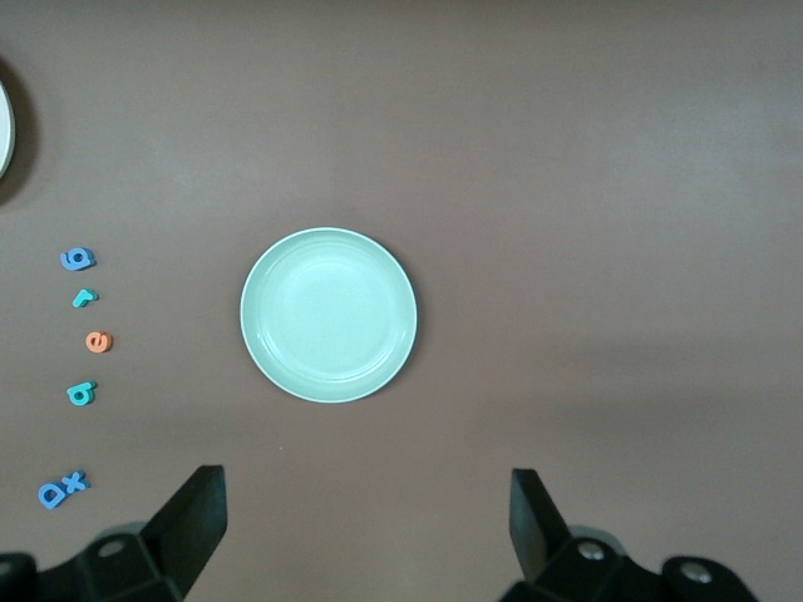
Operator: Quick check: fingertips to the green plate at pixel (328, 306), along the approach axis, how far, in cm?
Robot: Approximately 40.4 centimeters.
Operator: To aim at the green plate at pixel (328, 306), where should the TCP go, across and up or down, in cm?
Robot: 7.4 centimeters to the left and 0.9 centimeters up.
